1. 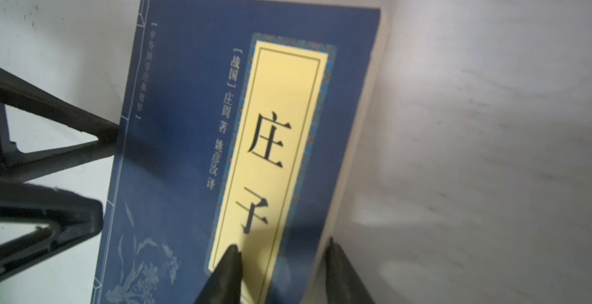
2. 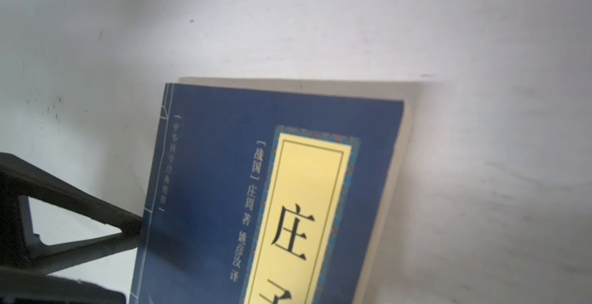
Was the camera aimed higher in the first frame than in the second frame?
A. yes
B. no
B
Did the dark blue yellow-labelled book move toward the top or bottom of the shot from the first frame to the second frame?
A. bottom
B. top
A
